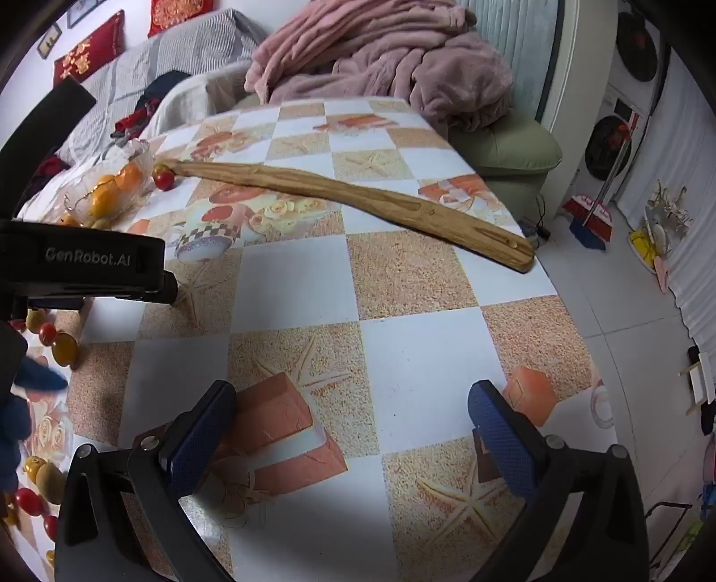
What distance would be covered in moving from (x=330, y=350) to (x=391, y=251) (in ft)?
0.235

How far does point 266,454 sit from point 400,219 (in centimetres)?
14.9

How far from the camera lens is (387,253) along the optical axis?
0.159 m

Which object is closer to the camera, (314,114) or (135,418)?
(135,418)

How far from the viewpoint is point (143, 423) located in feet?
0.322

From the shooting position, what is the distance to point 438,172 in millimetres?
214

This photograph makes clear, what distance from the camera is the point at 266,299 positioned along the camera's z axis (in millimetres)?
140

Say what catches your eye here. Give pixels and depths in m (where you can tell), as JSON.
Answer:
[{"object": "crumpled pink fleece blanket", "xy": [381, 58]}, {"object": "checked-oilcloth table", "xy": [403, 358], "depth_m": 0.121}, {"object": "pale green sofa", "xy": [506, 148], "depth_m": 0.524}]

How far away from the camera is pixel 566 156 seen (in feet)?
2.489

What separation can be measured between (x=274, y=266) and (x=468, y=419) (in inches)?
5.08

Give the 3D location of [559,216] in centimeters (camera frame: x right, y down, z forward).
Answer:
(109.6, -46.8, 108.6)

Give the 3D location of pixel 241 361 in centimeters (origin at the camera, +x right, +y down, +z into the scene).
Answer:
(-5.1, 2.6, 12.0)

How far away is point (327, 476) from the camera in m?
0.092

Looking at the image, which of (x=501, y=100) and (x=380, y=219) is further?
(x=501, y=100)

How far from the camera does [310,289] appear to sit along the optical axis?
14.4 centimetres

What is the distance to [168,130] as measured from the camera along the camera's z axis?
53.2 cm

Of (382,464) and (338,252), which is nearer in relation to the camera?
(382,464)

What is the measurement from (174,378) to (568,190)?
1.556 m
